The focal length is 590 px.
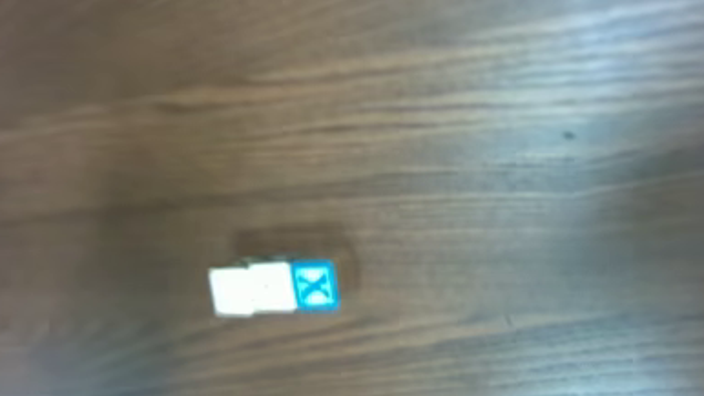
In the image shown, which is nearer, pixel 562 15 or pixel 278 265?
pixel 562 15

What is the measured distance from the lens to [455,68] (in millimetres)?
333

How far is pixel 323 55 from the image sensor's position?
0.365 meters

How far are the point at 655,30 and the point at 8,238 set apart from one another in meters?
0.506

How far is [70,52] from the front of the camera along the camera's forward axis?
1.467 ft

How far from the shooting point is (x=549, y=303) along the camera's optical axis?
0.332 m

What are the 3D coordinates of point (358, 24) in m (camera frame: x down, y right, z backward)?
(-0.100, 0.005, -0.352)

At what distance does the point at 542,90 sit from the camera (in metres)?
0.315

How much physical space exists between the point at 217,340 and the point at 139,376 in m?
0.092

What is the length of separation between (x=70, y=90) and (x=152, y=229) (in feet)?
0.385

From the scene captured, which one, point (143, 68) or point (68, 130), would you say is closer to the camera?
point (143, 68)

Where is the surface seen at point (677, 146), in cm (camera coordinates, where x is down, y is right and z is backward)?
(-2.6, 16.5, -29.1)

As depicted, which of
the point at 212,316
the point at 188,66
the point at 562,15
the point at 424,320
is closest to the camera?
the point at 562,15

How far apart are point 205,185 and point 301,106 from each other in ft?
0.311

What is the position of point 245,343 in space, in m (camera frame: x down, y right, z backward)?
(0.107, -0.077, -0.430)

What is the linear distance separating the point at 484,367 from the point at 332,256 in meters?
0.119

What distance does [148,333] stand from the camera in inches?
18.43

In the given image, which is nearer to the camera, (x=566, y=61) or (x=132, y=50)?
(x=566, y=61)

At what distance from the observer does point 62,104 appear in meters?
0.459

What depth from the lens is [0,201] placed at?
0.508 m

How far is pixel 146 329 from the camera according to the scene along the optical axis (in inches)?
18.43

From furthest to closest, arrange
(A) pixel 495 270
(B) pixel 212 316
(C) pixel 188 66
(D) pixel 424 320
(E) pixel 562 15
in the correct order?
(B) pixel 212 316, (C) pixel 188 66, (D) pixel 424 320, (A) pixel 495 270, (E) pixel 562 15
